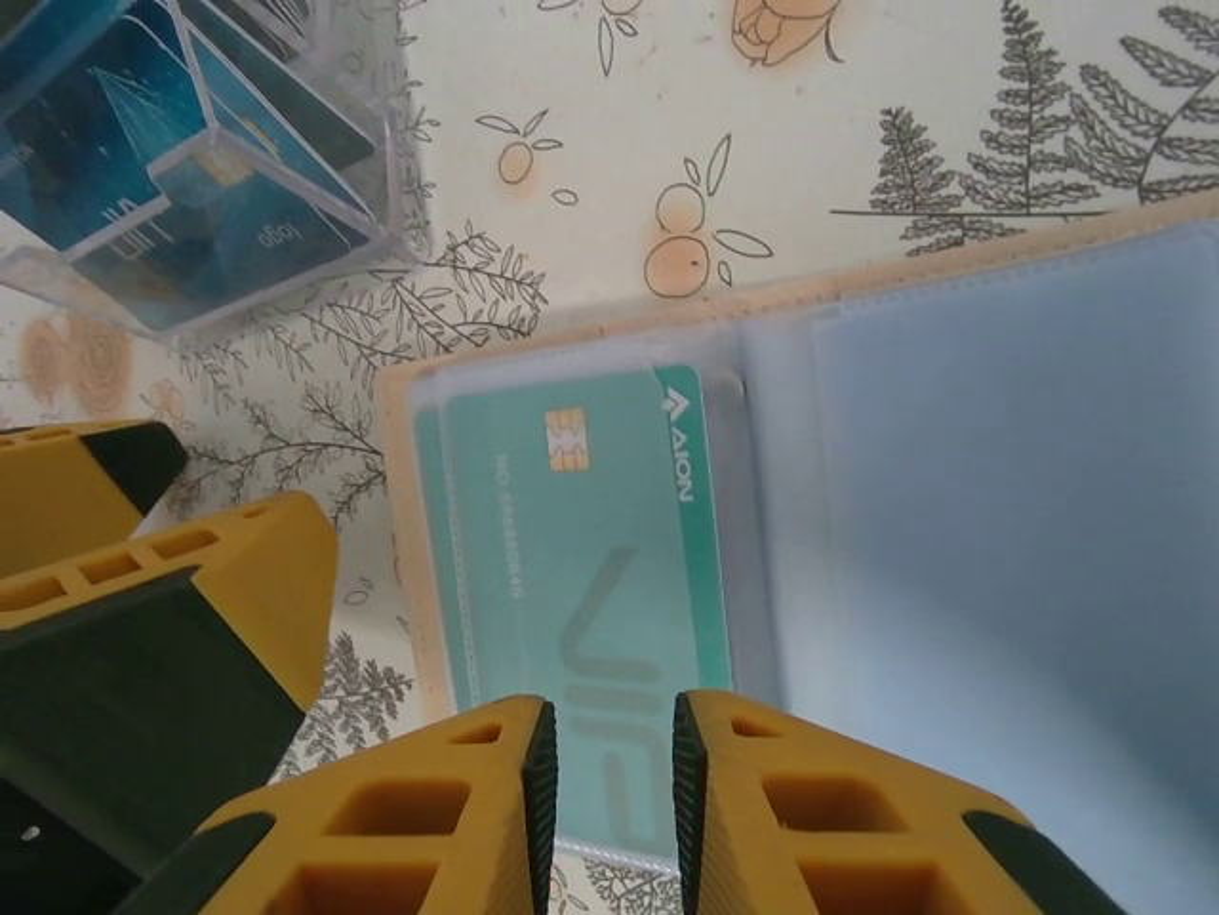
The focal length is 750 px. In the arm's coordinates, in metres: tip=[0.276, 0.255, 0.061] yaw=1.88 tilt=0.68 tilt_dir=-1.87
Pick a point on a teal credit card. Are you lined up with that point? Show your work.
Teal credit card: at (568, 487)
Spot straight below the gripper: (743, 642)
Error right in the picture ≈ -0.033 m
Error up in the picture ≈ 0.024 m
Picture right, in the arm's axes = (cos(yaw), sin(yaw)) = (cos(1.88), sin(1.88)) = (-0.304, 0.953)
Picture up, in the arm's axes = (-sin(yaw), cos(yaw)) = (-0.953, -0.304)
Move = error right × picture right + error up × picture up = -0.033 × (-0.304, 0.953) + 0.024 × (-0.953, -0.304) = (-0.013, -0.039) m
New position = tip + move = (0.276, 0.255) + (-0.013, -0.039) = (0.263, 0.216) m
Length of the move = √((-0.013)² + (-0.039)²) = 0.041 m
Lined up (within 0.02 m)? 0.041 ≥ 0.02, so no
